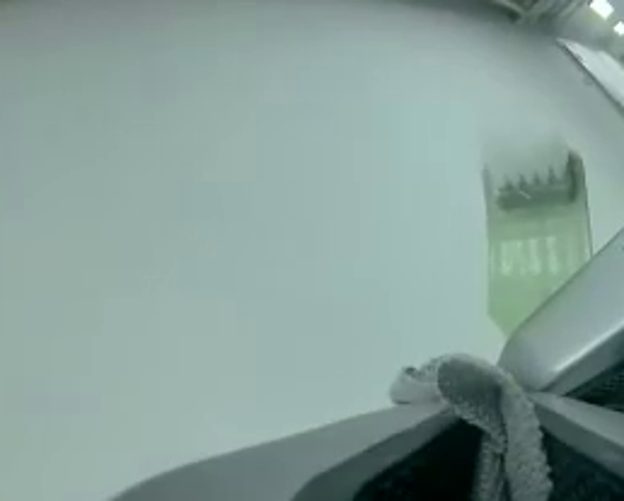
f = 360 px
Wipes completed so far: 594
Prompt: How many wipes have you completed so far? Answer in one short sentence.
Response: I have completed 594 wipes so far.

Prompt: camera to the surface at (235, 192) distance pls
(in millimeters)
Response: Roughly 752 millimeters from the viewpoint.

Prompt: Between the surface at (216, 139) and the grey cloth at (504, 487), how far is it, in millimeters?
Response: I get 815 millimeters.

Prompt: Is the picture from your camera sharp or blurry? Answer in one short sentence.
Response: The picture is rather blurry, with a hazy greenish tint.

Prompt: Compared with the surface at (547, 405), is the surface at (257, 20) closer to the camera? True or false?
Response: False.

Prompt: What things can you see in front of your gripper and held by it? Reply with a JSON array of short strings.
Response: ["grey fuzzy cloth", "translucent pale green object with a row of dark teeth-like points", "pale smooth surface"]

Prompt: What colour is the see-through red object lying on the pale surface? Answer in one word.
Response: Green

